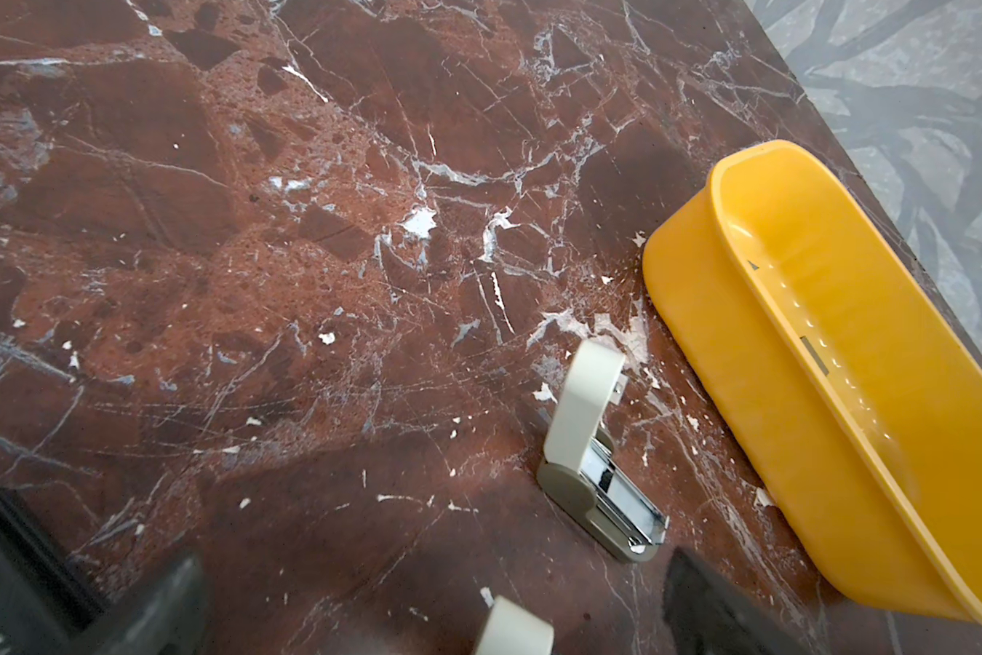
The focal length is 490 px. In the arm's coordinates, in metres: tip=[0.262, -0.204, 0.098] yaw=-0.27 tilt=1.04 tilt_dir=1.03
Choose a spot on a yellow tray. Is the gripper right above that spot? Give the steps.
Yellow tray: at (773, 236)
Where the gripper would land: (319, 587)
Gap right in the picture ~ 0.303 m
Gap up in the picture ~ 0.207 m
Picture right, in the arm's axes = (cos(yaw), sin(yaw)) = (cos(-0.27), sin(-0.27)) = (0.964, -0.267)
Picture up, in the arm's axes = (-sin(yaw), cos(yaw)) = (0.267, 0.964)
Move = gap right * picture right + gap up * picture up = 0.303 * (0.964, -0.267) + 0.207 * (0.267, 0.964) = (0.347, 0.119) m
Goal = tip + move = (0.262, -0.204) + (0.347, 0.119) = (0.609, -0.085) m
Distance to move = sqrt(0.347**2 + 0.119**2) = 0.367 m
Lined up (within 0.02 m)? 0.367 >= 0.02, so no
